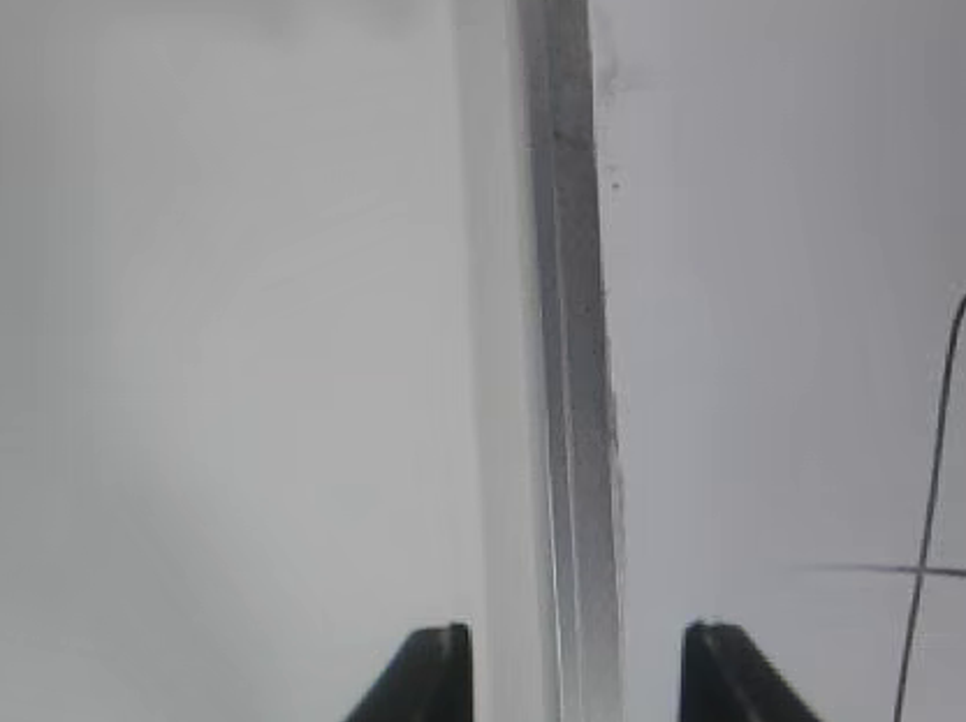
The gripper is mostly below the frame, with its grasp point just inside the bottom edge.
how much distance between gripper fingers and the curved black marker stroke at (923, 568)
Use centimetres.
19.7 cm
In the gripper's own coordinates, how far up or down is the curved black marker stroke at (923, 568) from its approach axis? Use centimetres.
down: 7.1 cm
